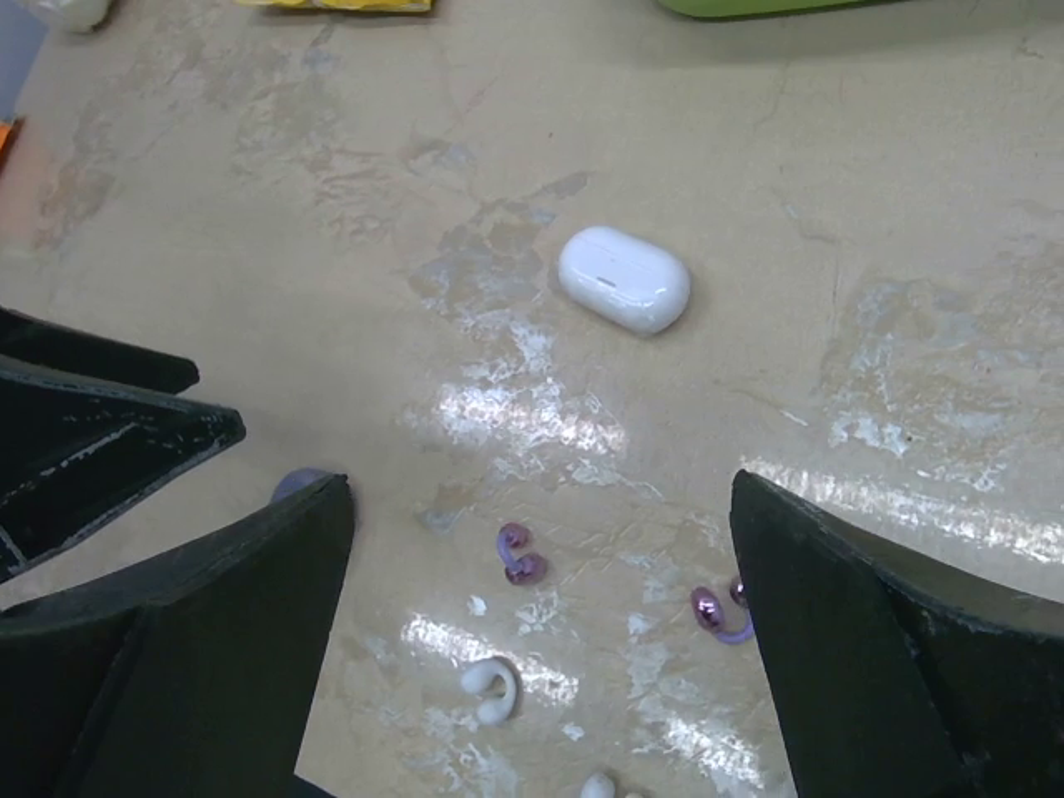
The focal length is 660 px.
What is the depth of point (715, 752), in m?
0.260
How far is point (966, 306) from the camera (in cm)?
26.8
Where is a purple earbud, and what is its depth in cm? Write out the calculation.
Pixel: (526, 569)
Opposite edges: (502, 528), (534, 583)
Apparent size = √((534 − 502)² + (583 − 528)²) = 64 px
Actual size ≈ 2.9 cm
Distance = focal length × actual size / apparent size = 660 × 2.9 / 64 = 29.9 cm
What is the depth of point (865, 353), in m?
0.277
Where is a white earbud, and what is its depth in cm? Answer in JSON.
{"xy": [482, 674], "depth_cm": 29.6}
